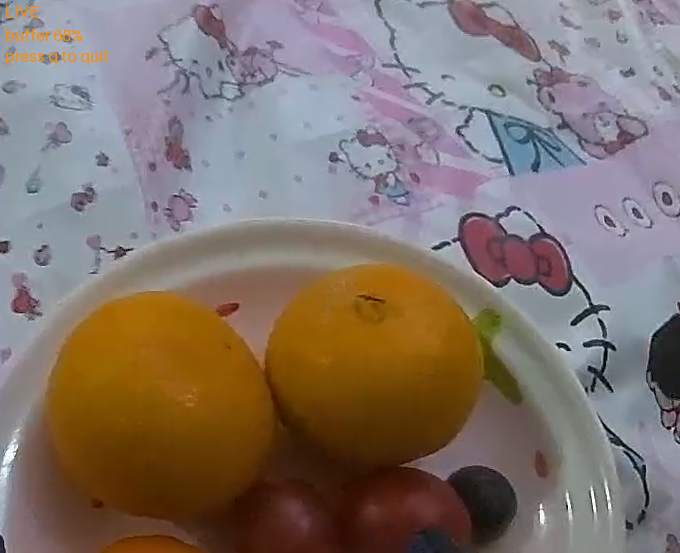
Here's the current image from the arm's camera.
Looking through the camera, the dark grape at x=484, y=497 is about 0.177 m away.
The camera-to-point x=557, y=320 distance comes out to 0.223 m.
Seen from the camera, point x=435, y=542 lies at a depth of 0.107 m.
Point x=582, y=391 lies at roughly 0.192 m from the camera.
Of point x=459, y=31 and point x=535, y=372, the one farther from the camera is point x=459, y=31.
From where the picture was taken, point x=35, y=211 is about 0.201 m away.
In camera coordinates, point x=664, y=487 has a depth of 0.196 m.
